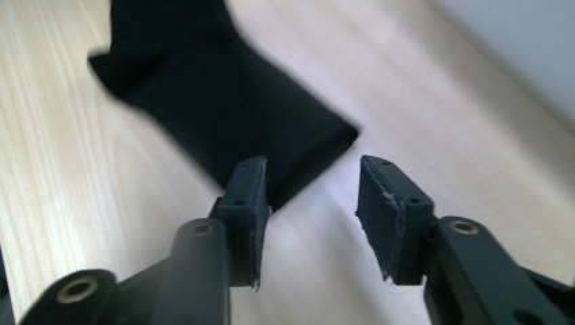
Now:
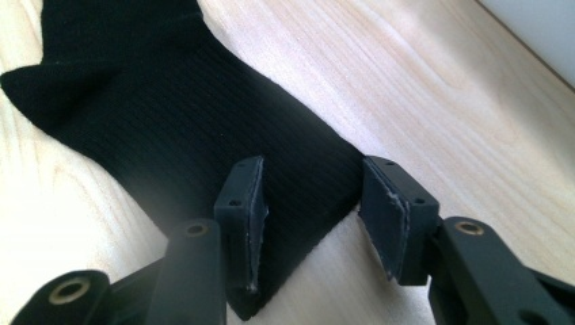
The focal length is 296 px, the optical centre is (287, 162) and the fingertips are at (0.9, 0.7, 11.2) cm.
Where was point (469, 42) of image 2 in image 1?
[435, 42]
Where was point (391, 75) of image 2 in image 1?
[372, 68]
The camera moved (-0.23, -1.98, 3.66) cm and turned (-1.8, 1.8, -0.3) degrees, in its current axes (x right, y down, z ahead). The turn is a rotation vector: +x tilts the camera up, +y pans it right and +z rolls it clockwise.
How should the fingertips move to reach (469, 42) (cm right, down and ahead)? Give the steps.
In image 1: (435, 42)
Lens distortion: small
Without the rotation = (435, 42) rotated by (1.8, -1.8, 0.3) degrees = (426, 34)
Parallax in x = 426 − 469 = -43 px
Pixels from centre = 426 − 287 = 139 px
Depth = (focal length × move right − pixels from centre × move ahead) / parallax = (296 × (-0.23) − 139 × 3.66) / (-43) = (-68.08 − 508.74) / (-43) = -576.82 / (-43) = 13.4 cm
Right of the camera ≈ 8.4 cm
Down from the camera ≈ -5.5 cm
From the fingertips = (right, down, depth) − fingertips = (8.4, -5.5, 13.4) − (0.9, 0.7, 11.2) = (7.5, -6.2, 2.2) cm
Between the fingers? no
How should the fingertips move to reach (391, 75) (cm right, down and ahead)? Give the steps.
In image 1: (372, 68)
Lens distortion: small
Without the rotation = (372, 68) rotated by (1.8, -1.8, 0.3) degrees = (363, 59)
Parallax in x = 363 − 391 = -28 px
Pixels from centre = 363 − 287 = 76 px
Depth = (focal length × move right − pixels from centre × move ahead) / parallax = (296 × (-0.23) − 76 × 3.66) / (-28) = (-68.08 − 278.16) / (-28) = -346.24 / (-28) = 12.4 cm
Right of the camera = (x − centre x) × depth / focal length = (391 − 287) × 12.4 / 296 = 4.4 cm
Down from the camera = (y − centre y) × depth / focal length = (75 − 162) × 12.4 / 296 = -3.6 cm
From the fingertips = (right, down, depth) − fingertips = (4.4, -3.6, 12.4) − (0.9, 0.7, 11.2) = (3.5, -4.3, 1.2) cm
Between the fingers? no
